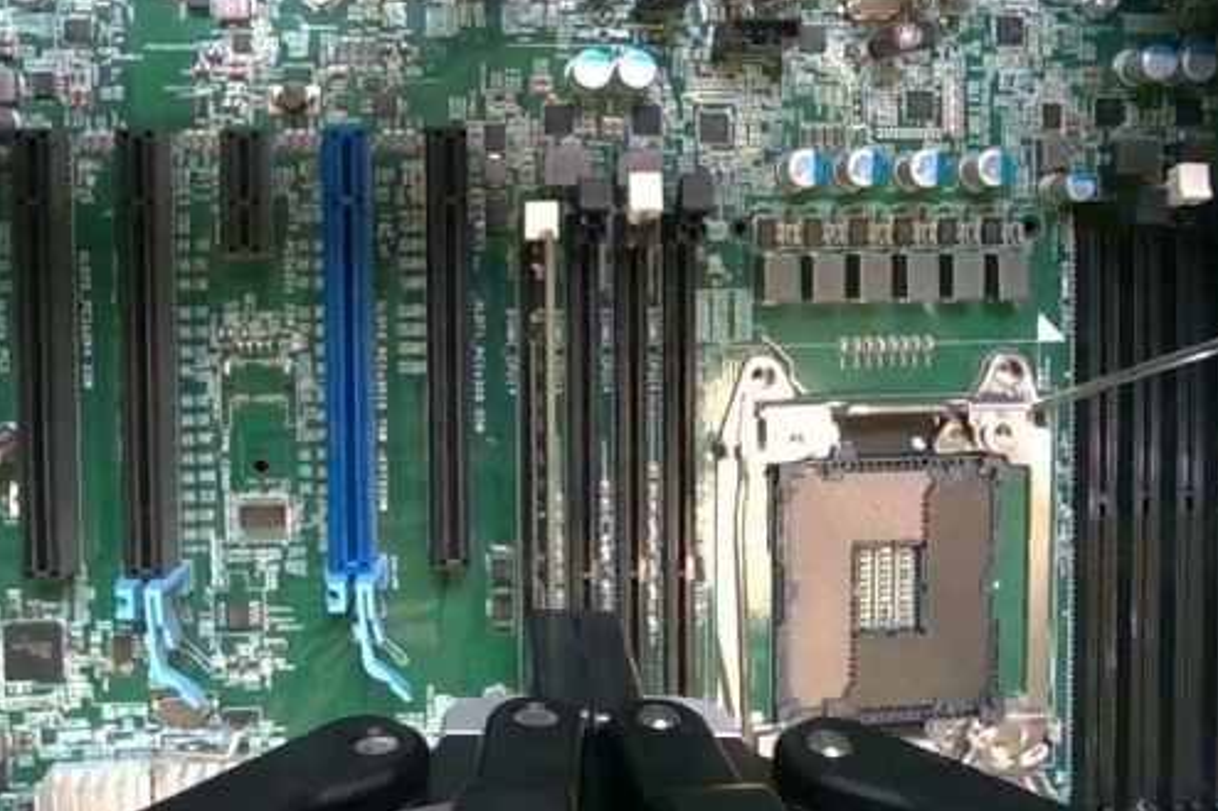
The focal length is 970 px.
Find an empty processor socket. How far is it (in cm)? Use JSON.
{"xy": [878, 570], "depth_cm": 21.5}
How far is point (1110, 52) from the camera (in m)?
0.217
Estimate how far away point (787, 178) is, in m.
0.207
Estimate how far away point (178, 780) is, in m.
0.203
